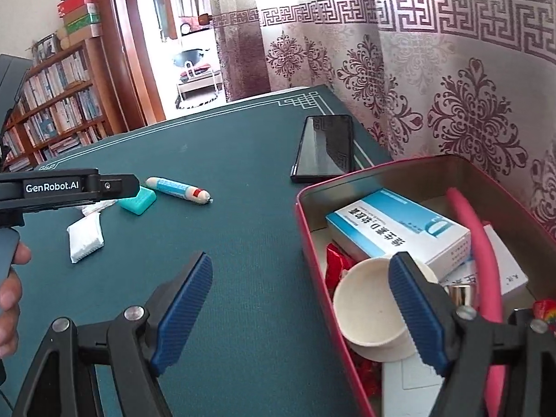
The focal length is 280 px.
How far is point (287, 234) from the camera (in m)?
0.279
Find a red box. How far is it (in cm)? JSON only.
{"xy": [423, 181], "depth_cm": 27.1}
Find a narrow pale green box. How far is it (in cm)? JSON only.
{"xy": [140, 206], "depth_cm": 32.5}
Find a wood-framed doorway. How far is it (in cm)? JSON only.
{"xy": [125, 51], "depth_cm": 146.1}
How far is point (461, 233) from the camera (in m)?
0.162
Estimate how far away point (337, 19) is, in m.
0.429
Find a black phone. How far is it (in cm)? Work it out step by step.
Position in the image: (327, 139)
Opposite edges: (298, 148), (353, 148)
Span in pixels = 353 - 298 = 55 px
True span ≈ 7.5 cm
Distance from the camera = focal length * true span / span in pixels = 280 * 7.5 / 55 = 38.2 cm
